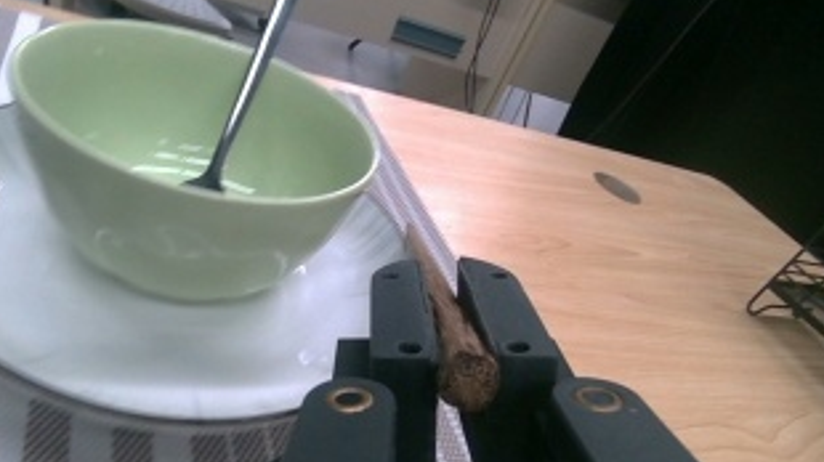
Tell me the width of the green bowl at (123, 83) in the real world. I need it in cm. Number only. 9
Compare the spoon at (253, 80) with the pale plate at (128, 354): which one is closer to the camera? pale plate
